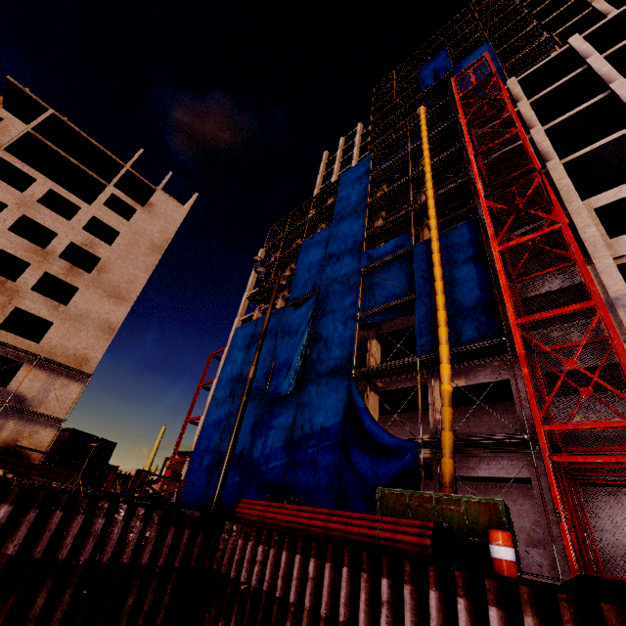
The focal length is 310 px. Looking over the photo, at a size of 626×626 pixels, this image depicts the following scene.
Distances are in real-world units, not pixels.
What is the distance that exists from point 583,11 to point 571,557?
49201 mm

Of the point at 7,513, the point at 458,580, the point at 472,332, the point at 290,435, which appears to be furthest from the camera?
the point at 290,435

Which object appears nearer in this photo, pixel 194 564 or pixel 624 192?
pixel 194 564

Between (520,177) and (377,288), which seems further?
(377,288)

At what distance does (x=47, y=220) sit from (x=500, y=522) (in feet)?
131

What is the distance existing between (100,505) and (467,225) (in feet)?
65.6

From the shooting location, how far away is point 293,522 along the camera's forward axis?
28.1 ft

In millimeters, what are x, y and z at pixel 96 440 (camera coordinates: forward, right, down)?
(9695, -6711, 3954)

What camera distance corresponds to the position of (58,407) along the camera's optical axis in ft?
86.7

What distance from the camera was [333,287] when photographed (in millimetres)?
24000

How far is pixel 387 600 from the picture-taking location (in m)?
6.07

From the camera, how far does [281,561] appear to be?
8.05m

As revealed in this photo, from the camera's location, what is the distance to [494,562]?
7.54 metres

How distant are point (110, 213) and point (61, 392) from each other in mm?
19323

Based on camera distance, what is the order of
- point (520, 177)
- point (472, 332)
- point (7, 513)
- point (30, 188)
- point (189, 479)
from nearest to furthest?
point (7, 513) < point (472, 332) < point (520, 177) < point (189, 479) < point (30, 188)

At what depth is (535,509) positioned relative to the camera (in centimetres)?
1424

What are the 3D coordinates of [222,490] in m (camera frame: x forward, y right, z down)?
(11.29, -3.26, 6.40)

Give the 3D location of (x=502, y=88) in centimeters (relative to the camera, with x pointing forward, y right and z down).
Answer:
(2022, 1223, -1450)

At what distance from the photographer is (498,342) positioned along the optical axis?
13312 mm

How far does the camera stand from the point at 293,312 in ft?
84.0

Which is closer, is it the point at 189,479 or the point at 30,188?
the point at 189,479

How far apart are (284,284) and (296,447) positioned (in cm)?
945

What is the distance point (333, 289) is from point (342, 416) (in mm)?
10127
